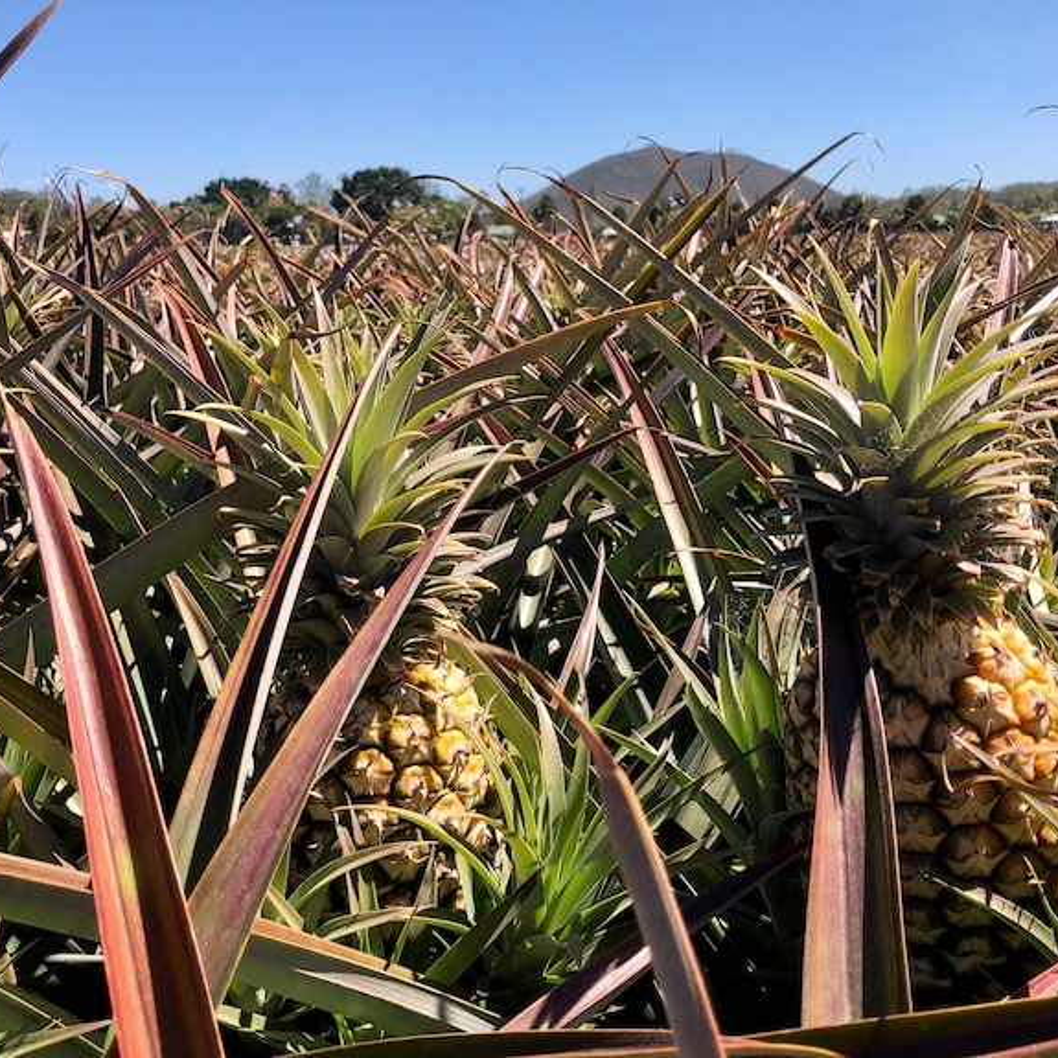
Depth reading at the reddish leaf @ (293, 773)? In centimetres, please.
65.9 centimetres.
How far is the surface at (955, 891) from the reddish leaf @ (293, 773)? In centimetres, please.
49.5 centimetres.
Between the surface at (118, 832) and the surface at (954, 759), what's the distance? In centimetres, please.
59.6 centimetres.
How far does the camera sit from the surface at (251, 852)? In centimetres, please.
64.1 centimetres.
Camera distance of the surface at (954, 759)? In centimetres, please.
92.1 centimetres.
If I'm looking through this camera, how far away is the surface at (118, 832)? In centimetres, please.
59.2 centimetres.
